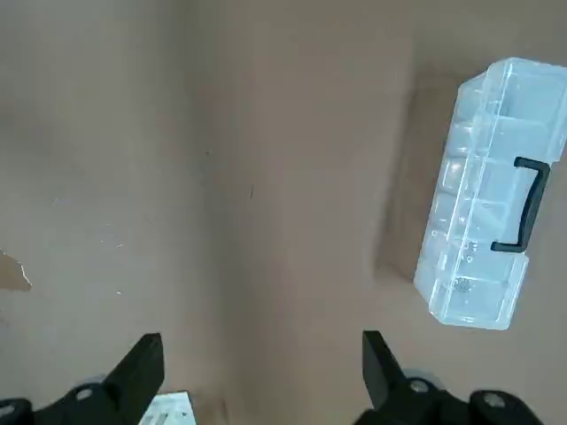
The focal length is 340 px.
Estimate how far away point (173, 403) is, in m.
0.655
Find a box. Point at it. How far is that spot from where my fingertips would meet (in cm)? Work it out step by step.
Where the fingertips would meet: pixel (265, 334), depth ≈ 15.6 cm
Box: pixel (491, 195), depth ≈ 48.3 cm
Forward = object depth - fingertip depth = 48.3 - 15.6 = 32.7 cm
Right of the fingertips ≈ 30.1 cm
Down from the fingertips ≈ -8.1 cm
Distance = sqrt(forward^2 + right^2 + down^2) = sqrt(32.7^2 + 30.1^2 + (-8.1)^2) = 45.2 cm
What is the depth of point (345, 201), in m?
0.579
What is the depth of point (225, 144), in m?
0.569
